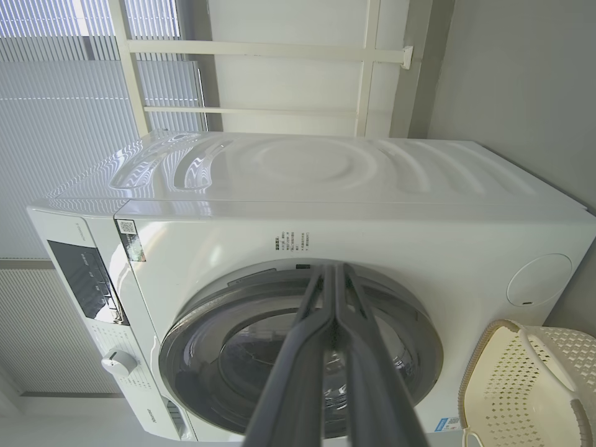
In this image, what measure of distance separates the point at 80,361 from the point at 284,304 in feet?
6.500

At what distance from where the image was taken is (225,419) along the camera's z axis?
0.539 metres

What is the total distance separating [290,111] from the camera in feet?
3.706

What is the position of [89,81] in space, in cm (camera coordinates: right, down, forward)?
(-74.4, -50.9, 112.3)

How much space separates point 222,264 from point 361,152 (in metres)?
0.358

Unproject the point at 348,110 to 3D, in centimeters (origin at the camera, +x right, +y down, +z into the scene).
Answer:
(19.4, -42.8, 113.3)

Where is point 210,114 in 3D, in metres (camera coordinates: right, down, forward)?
(-0.325, -0.408, 1.164)

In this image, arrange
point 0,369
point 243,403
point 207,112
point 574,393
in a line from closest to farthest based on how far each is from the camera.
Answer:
1. point 574,393
2. point 243,403
3. point 207,112
4. point 0,369

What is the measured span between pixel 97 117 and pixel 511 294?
1406 millimetres

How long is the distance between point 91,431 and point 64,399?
0.336 metres

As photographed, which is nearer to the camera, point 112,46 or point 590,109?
point 590,109

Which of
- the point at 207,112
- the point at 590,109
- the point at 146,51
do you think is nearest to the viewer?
the point at 590,109

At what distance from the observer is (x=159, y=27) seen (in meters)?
1.027

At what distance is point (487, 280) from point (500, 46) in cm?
57.3

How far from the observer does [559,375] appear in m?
0.339

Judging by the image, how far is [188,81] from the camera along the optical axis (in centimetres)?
111.2

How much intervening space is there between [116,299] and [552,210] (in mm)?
656

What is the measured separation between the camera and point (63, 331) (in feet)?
5.573

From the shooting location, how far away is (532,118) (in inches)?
21.69

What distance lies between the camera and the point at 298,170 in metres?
0.534

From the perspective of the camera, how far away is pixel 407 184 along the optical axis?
1.575ft

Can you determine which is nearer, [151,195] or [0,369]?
[151,195]
